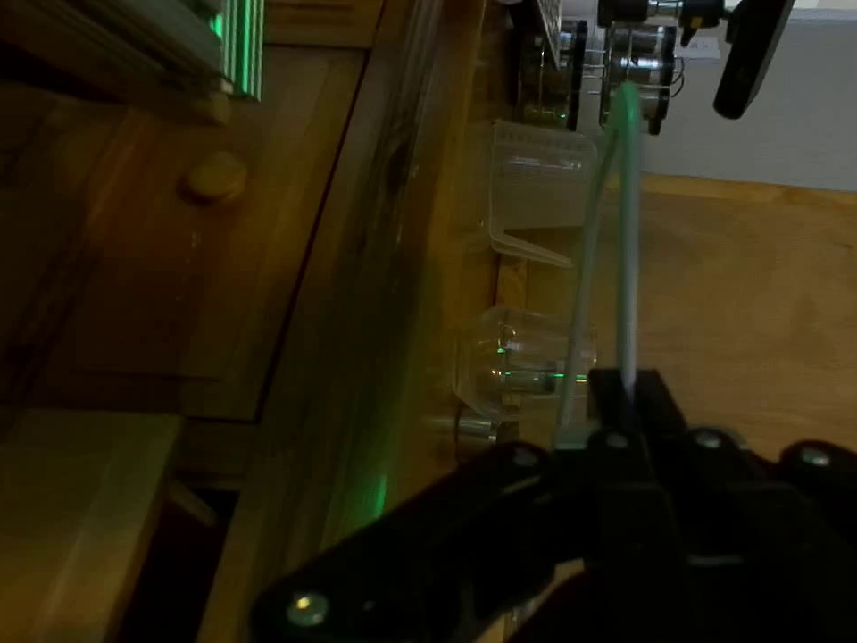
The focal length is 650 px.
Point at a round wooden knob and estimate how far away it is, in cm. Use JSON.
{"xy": [216, 177], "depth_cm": 50.7}
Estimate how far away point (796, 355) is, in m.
0.85
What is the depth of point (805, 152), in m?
1.06
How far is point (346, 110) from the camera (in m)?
0.57
